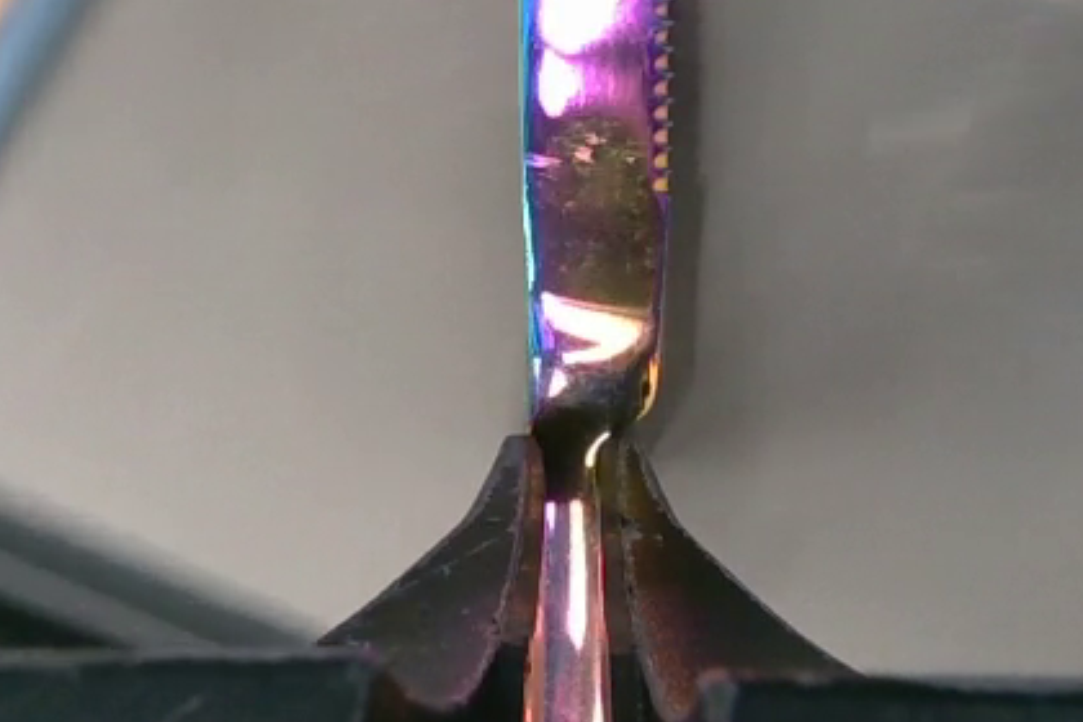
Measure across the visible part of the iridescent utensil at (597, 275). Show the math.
Real span ≈ 1.7 cm
Edges: (529, 275), (661, 275)
Span in pixels = 661 − 529 = 132 px
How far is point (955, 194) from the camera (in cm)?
12.8
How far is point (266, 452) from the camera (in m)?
0.16
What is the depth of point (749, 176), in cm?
13.1
